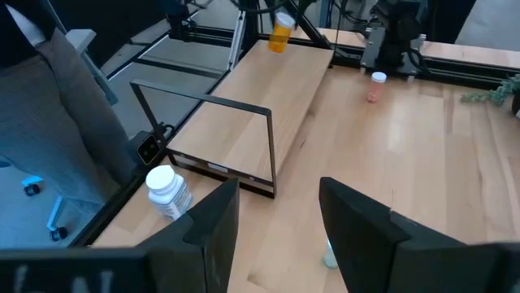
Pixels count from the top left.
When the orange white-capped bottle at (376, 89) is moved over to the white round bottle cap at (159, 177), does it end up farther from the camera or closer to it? closer
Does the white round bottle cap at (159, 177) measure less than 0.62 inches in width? no
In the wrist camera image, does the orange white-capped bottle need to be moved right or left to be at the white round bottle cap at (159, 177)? left
